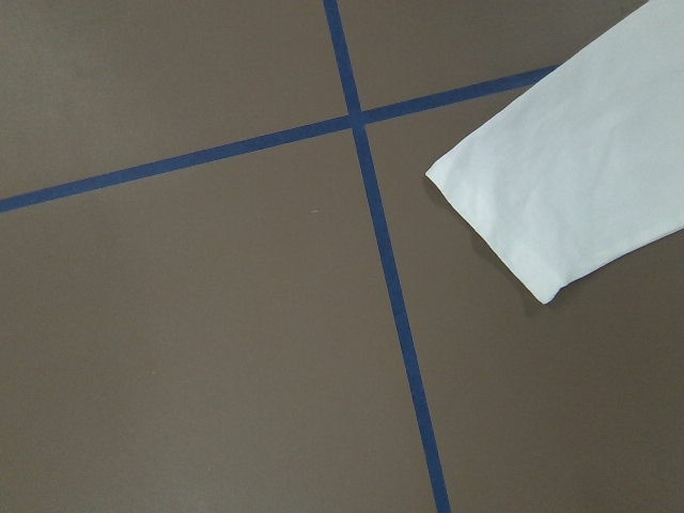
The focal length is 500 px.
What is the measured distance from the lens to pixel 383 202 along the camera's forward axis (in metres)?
0.37

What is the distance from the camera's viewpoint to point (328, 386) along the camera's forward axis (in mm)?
373

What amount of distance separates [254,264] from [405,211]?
120mm

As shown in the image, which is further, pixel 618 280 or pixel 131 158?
pixel 131 158

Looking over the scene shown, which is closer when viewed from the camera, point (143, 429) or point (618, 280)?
point (618, 280)

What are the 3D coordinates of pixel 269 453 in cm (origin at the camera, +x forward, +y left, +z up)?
(37.6, 5.5, -14.7)

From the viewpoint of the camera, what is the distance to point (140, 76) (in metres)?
0.38

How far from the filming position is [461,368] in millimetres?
366

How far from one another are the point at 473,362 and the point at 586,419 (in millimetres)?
90

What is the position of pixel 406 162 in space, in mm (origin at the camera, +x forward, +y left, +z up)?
(369, -48, 72)

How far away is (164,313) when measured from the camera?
15.04 inches

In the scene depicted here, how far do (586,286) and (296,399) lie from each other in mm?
228

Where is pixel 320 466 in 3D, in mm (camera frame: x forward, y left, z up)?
(373, 17, -156)

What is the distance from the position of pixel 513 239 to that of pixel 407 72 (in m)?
0.15

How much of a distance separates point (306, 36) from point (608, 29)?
220mm

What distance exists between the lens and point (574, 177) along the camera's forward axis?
1.173 ft

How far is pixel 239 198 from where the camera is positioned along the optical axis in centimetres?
37.7

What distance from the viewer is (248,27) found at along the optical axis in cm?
37.7

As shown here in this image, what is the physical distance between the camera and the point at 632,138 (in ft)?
1.17

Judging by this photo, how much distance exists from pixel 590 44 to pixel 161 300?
14.55 inches
